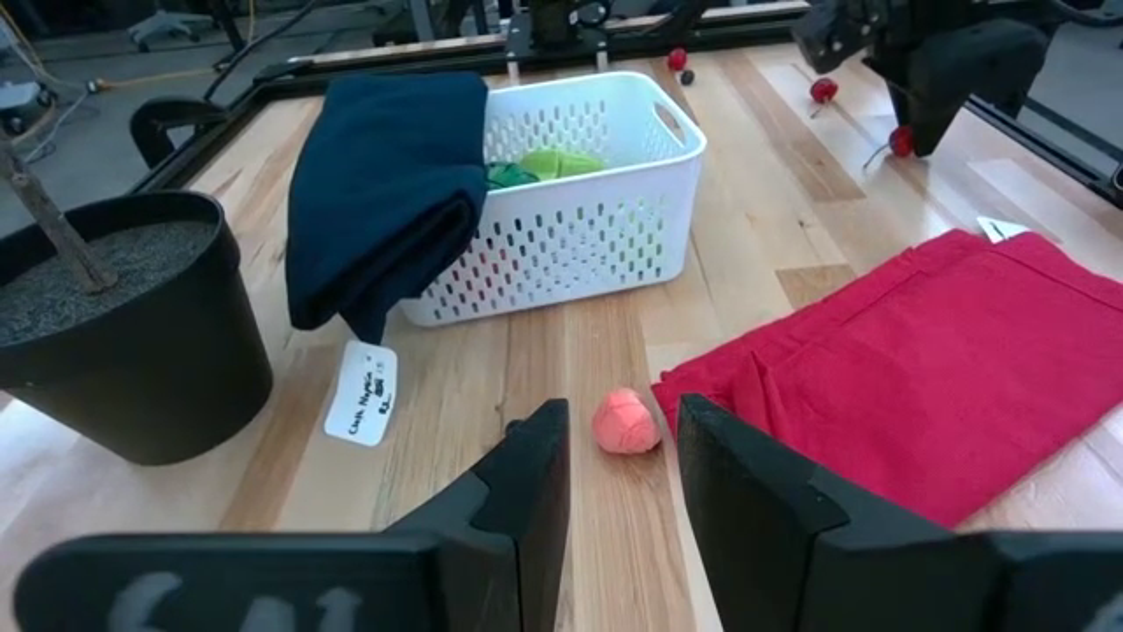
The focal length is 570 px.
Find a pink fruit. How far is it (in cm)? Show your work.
Position in the image: (625, 423)
Edge pixels: (607, 394), (637, 453)
Size in pixels = sqrt((637 - 607)^2 + (453 - 394)^2) = 66 px
True size ≈ 3.0 cm
Distance = focal length * true size / size in pixels = 570 * 3.0 / 66 = 25.9 cm
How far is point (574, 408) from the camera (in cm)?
28.9
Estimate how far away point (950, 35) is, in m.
0.353
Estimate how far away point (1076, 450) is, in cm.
24.2
